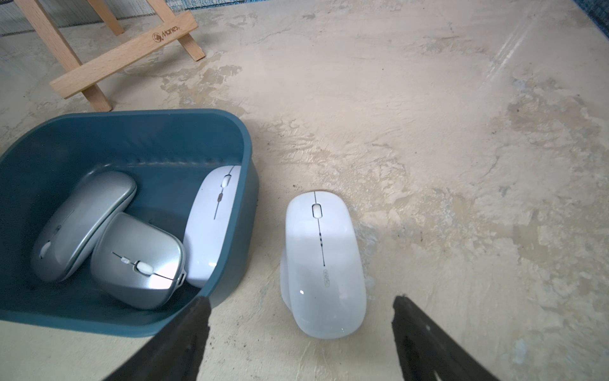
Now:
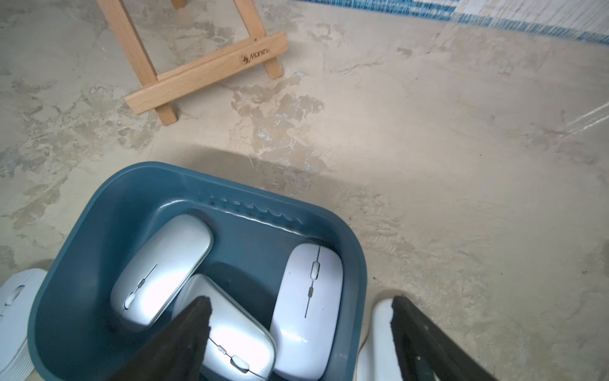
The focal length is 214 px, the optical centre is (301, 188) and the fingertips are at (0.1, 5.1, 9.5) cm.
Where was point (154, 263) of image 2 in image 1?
[71, 210]
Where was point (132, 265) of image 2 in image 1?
[52, 220]
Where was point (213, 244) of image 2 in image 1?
[137, 192]
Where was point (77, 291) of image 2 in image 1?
out of view
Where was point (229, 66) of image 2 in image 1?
[144, 44]
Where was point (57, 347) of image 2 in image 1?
out of view
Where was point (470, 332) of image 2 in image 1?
[393, 208]
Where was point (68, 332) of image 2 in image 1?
out of view
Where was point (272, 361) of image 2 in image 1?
[179, 262]
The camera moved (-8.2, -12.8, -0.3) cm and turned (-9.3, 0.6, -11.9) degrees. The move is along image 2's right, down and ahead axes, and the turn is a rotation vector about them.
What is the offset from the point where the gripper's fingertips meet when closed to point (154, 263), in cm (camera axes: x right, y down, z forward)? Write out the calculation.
In image 1: (71, 210)
Lens distortion: small
Without the rotation = (71, 210) rotated by (9.3, -0.6, 11.9) degrees = (67, 126)
Shift in y = 126 − 263 = -137 px
Pixels from centre = 126 − 188 = -62 px
Depth = (focal length × move down − pixels from centre × move ahead) / shift = (214 × (-12.8) − (-62) × (-0.3)) / (-137) = (-2739.2 − 18.6) / (-137) = -2757.8 / (-137) = 20.1 cm
Right of the camera ≈ -13.8 cm
Down from the camera ≈ 6.6 cm
From the fingertips = (right, down, depth) − fingertips = (-13.8, 6.6, 20.1) − (0.1, 5.1, 9.5) = (-13.9, 1.5, 10.6) cm
Is that point where the fingertips would close? no
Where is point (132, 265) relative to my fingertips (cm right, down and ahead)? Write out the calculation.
In image 1: (52, 220)
Lens distortion: small
Without the rotation = (52, 220) rotated by (9.3, -0.6, 11.9) degrees = (47, 132)
Shift in y = 132 − 265 = -133 px
Pixels from centre = 132 − 188 = -56 px
Depth = (focal length × move down − pixels from centre × move ahead) / shift = (214 × (-12.8) − (-56) × (-0.3)) / (-133) = (-2739.2 − 16.8) / (-133) = -2756 / (-133) = 20.7 cm
Right of the camera ≈ -16.3 cm
Down from the camera ≈ 7.0 cm
From the fingertips = (right, down, depth) − fingertips = (-16.3, 7.0, 20.7) − (0.1, 5.1, 9.5) = (-16.4, 1.9, 11.2) cm
Is that point where the fingertips would close? no
